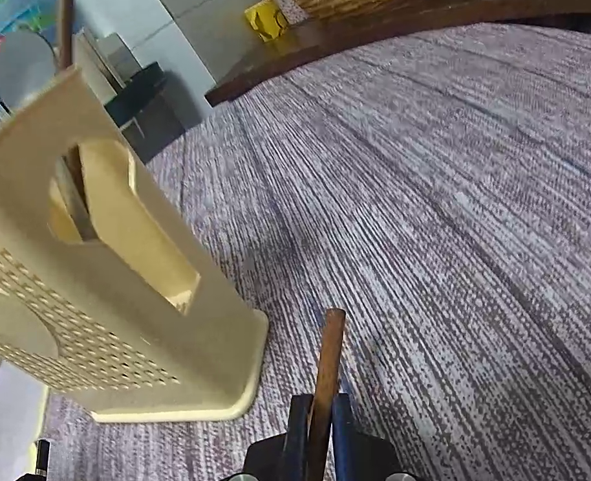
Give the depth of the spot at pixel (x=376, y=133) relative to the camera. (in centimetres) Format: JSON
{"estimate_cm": 29.9}
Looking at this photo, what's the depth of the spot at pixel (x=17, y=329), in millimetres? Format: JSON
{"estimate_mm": 137}
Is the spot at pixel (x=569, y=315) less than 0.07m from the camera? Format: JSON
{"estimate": false}
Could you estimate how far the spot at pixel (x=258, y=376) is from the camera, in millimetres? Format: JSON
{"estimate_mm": 182}
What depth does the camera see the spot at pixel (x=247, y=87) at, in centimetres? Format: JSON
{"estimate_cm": 76.3}
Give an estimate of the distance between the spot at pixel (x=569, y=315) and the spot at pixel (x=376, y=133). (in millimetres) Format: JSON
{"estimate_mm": 209}
